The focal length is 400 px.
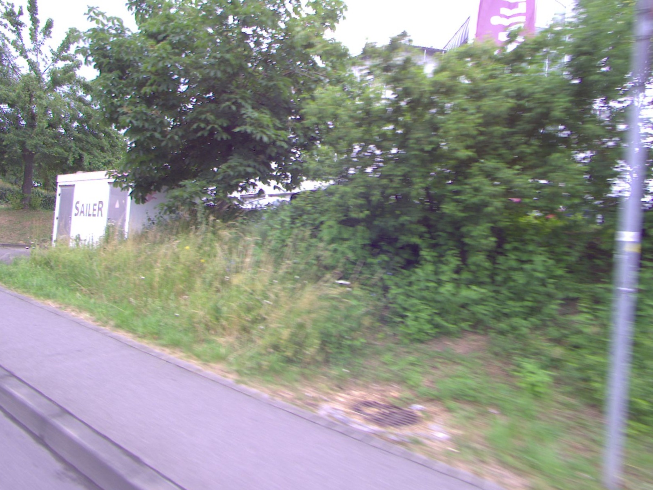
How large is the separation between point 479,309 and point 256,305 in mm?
2819

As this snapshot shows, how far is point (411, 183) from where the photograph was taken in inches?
250

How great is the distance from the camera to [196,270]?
21.8 ft

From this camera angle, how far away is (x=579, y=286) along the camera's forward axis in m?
5.29

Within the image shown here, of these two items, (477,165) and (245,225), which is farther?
(245,225)

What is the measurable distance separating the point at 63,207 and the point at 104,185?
2.90 meters

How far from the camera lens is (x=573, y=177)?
4.91 meters

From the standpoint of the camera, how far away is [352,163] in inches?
252

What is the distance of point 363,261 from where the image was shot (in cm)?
644

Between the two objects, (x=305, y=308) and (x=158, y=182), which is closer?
(x=305, y=308)

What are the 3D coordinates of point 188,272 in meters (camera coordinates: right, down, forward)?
(-2.23, 0.43, 6.48)

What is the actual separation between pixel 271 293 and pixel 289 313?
1.36 feet

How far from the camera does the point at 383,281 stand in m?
6.05

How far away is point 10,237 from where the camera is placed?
14.7m

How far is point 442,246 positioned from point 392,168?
5.62ft

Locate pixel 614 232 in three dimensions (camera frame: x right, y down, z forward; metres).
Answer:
(4.39, -0.18, 6.17)

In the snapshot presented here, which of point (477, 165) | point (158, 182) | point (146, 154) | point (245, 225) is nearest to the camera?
point (477, 165)

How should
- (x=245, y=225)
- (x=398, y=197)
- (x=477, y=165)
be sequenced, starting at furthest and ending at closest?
(x=245, y=225), (x=398, y=197), (x=477, y=165)

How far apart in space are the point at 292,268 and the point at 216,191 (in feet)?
11.7

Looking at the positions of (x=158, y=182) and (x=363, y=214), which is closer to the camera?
(x=363, y=214)

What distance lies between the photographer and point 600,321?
4.79 m

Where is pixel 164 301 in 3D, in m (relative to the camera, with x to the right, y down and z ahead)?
(-2.41, 0.81, 5.96)

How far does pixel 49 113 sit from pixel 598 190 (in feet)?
65.7
